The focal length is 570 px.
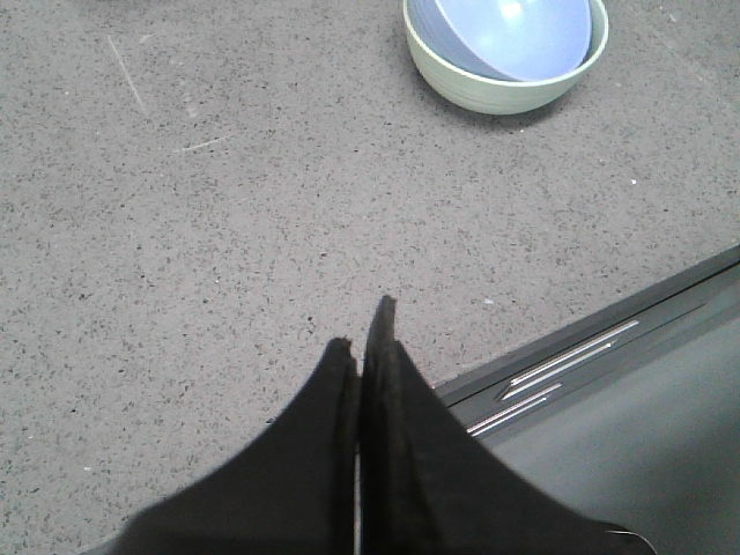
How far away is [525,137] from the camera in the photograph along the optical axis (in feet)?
1.293

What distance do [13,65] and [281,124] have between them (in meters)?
0.197

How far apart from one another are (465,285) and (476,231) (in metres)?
0.038

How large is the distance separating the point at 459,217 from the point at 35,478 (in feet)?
0.879

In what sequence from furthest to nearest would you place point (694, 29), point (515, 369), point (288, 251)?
point (694, 29), point (288, 251), point (515, 369)

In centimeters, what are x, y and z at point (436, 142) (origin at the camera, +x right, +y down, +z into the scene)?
(4.5, -7.5, 38.8)

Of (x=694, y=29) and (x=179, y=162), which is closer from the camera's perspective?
(x=179, y=162)

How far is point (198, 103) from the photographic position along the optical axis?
0.395m

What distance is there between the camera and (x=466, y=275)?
0.340 m

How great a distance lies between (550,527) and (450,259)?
287 mm

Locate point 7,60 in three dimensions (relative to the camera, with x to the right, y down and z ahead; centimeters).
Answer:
(-25.8, -13.6, 40.6)

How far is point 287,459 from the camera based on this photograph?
0.073m

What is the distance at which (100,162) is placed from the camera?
0.367 m

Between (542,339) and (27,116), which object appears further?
(27,116)

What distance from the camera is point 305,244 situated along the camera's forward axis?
1.132 ft

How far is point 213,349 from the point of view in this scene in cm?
31.0

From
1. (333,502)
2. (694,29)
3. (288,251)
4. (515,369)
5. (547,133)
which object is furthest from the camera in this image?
(694,29)

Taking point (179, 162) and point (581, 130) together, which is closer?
point (179, 162)

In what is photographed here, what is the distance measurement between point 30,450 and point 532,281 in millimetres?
282

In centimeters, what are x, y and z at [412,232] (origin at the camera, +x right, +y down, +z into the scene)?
(2.6, -1.2, 35.2)

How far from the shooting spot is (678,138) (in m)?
0.399

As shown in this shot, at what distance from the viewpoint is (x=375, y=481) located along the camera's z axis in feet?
0.287

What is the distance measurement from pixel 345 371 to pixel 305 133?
0.302 metres
